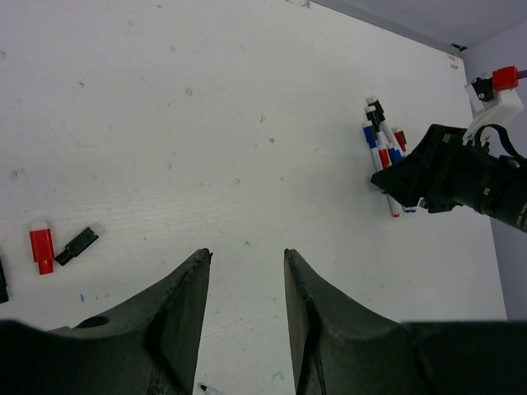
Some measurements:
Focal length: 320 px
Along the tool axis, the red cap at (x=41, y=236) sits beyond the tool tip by 6cm.
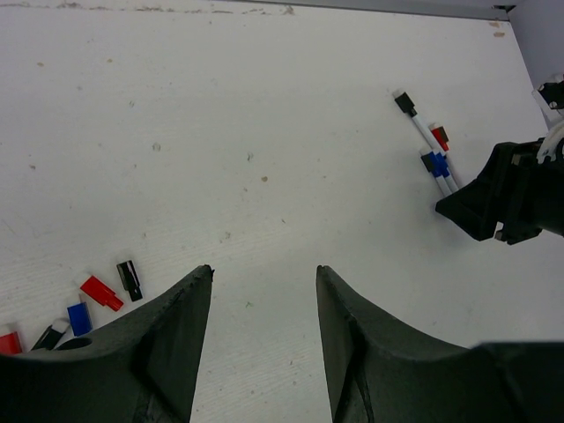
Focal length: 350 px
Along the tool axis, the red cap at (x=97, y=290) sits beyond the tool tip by 6cm.
